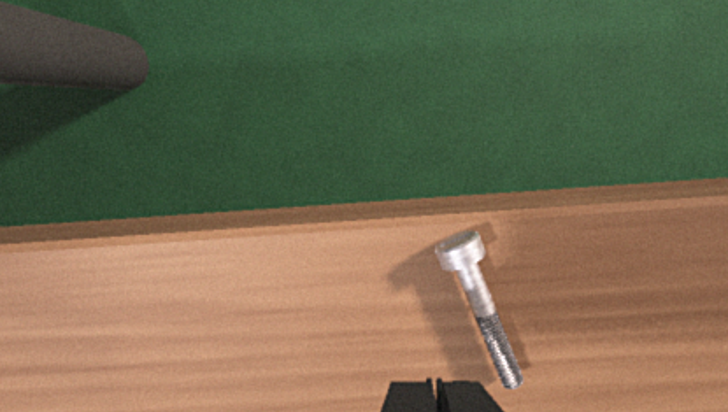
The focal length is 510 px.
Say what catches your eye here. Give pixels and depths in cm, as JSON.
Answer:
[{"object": "bolt", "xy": [463, 260], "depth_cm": 11.8}]

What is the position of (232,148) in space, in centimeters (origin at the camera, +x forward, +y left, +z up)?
(92.8, 23.7, 9.7)

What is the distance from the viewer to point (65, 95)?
3.002ft

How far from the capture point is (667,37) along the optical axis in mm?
882

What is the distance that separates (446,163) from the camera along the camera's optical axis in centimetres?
92.7

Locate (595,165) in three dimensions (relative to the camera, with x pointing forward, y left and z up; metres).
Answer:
(0.924, -0.421, 0.067)

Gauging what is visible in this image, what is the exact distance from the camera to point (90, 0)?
88.6 centimetres

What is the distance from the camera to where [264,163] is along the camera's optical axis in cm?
93.2

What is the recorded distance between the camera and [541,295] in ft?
0.432

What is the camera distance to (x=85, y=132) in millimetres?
926

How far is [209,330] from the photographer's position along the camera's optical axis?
135 millimetres
